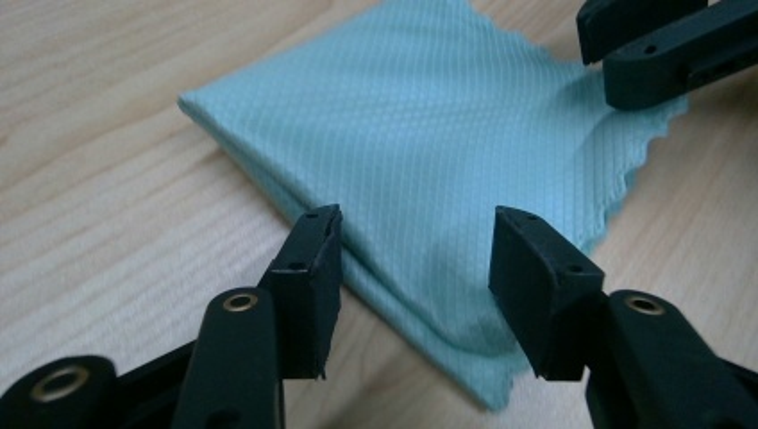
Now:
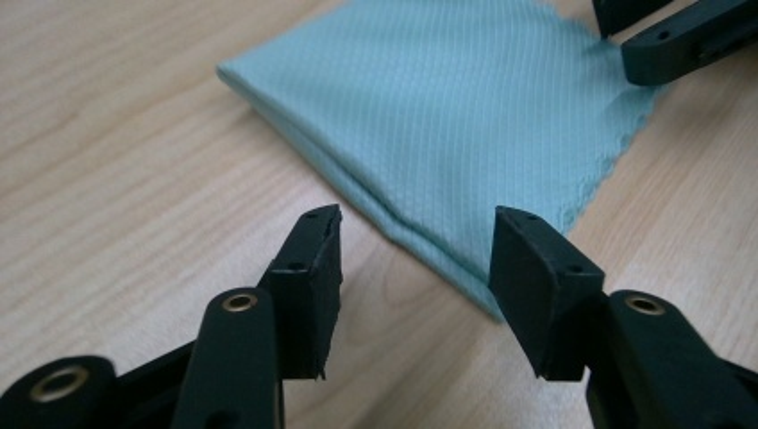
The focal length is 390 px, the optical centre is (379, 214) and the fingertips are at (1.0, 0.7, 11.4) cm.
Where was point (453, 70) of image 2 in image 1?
[447, 111]
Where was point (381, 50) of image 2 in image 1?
[370, 86]
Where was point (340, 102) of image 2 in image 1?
[322, 147]
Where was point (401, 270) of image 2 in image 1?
[380, 348]
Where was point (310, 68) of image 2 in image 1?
[289, 105]
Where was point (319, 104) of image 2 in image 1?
[297, 149]
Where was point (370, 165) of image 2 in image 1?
[356, 222]
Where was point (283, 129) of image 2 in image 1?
[254, 176]
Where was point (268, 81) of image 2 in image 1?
[238, 120]
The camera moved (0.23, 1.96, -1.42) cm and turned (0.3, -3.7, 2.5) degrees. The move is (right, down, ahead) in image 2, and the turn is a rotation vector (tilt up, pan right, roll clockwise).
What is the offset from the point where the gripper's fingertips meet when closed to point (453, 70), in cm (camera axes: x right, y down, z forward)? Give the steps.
Same point in image 1: (447, 111)
Lens distortion: small
Corrected for the turn = (447, 111) rotated by (-0.3, 3.7, -2.5) degrees = (469, 108)
Disparity in y = 108 - 70 = 38 px
Pixels from centre = 108 - 214 = -106 px
Depth = (focal length × move down - pixels from centre × move ahead) / disparity = (390 × 1.96 - (-106) × (-1.42)) / 38 = (764.4 - 150.52) / 38 = 613.88 / 38 = 16.2 cm
Right of the camera = (x - centre x) × depth / focal length = (453 - 379) × 16.2 / 390 = 3.1 cm
Down from the camera = (y - centre y) × depth / focal length = (70 - 214) × 16.2 / 390 = -6.0 cm
Offset = (right, down, depth) - fingertips = (3.1, -6.0, 16.2) - (1.0, 0.7, 11.4) = (2.1, -6.7, 4.8) cm
Would closing now pinch that exact spot? no
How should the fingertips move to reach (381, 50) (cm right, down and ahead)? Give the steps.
Same point in image 1: (370, 86)
Lens distortion: small
Corrected for the turn = (370, 86) rotated by (-0.3, 3.7, -2.5) degrees = (390, 88)
Disparity in y = 88 - 50 = 38 px
Pixels from centre = 88 - 214 = -126 px
Depth = (focal length × move down - pixels from centre × move ahead) / disparity = (390 × 1.96 - (-126) × (-1.42)) / 38 = (764.4 - 178.92) / 38 = 585.48 / 38 = 15.4 cm
Right of the camera = (x - centre x) × depth / focal length = (381 - 379) × 15.4 / 390 = 0.1 cm
Down from the camera = (y - centre y) × depth / focal length = (50 - 214) × 15.4 / 390 = -6.5 cm
Offset = (right, down, depth) - fingertips = (0.1, -6.5, 15.4) - (1.0, 0.7, 11.4) = (-0.9, -7.2, 4.0) cm
Would closing now pinch that exact spot? no
